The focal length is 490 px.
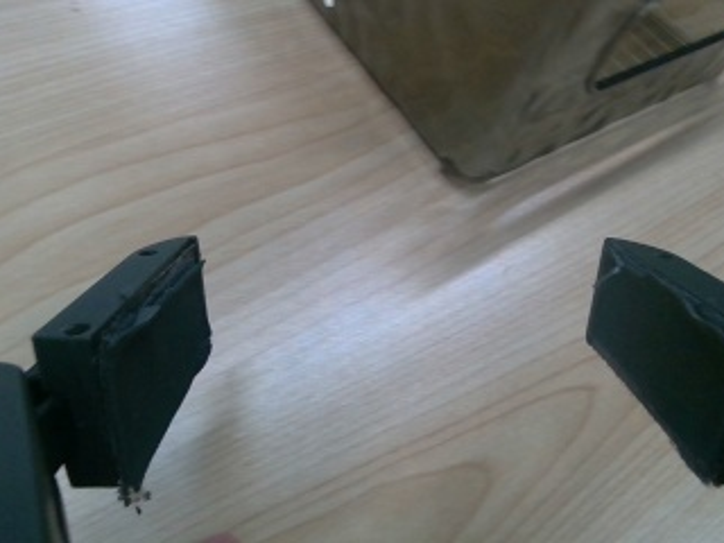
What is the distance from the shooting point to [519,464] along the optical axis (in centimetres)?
12.5

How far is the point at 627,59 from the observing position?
0.206 m

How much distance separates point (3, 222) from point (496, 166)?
0.149m

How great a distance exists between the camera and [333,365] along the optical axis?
0.433 feet

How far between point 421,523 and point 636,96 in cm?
15.9

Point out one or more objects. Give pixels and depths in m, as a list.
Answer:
- bin [501, 69]: 0.129 m

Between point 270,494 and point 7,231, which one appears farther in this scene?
point 7,231

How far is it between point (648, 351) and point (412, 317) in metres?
0.066

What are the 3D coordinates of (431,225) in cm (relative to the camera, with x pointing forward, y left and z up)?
(15.7, -2.2, 1.5)

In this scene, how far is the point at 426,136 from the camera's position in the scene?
0.556 ft

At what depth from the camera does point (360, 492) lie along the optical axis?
118 mm

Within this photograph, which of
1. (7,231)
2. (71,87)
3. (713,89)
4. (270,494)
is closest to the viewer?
(270,494)

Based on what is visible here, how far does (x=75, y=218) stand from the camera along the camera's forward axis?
0.143 metres

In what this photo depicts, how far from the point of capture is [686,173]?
0.594ft

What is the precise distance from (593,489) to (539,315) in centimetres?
4.8

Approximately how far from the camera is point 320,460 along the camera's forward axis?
0.121m

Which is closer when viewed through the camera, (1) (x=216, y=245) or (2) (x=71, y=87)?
(1) (x=216, y=245)

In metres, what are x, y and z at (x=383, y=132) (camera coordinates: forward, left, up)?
(0.172, -0.008, 0.049)
